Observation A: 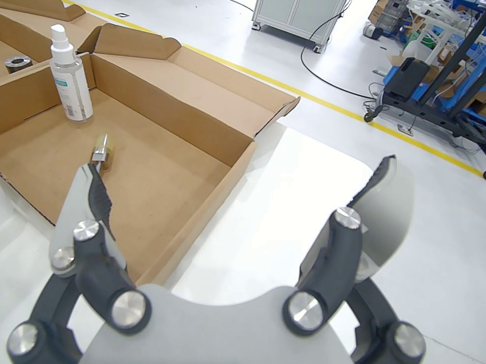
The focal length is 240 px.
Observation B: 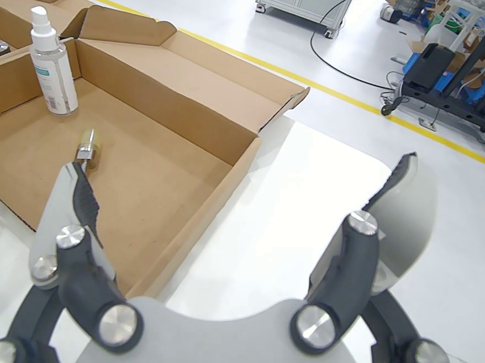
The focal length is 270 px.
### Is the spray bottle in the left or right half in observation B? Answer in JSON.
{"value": "left"}

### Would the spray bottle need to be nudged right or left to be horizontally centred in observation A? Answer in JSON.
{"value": "right"}

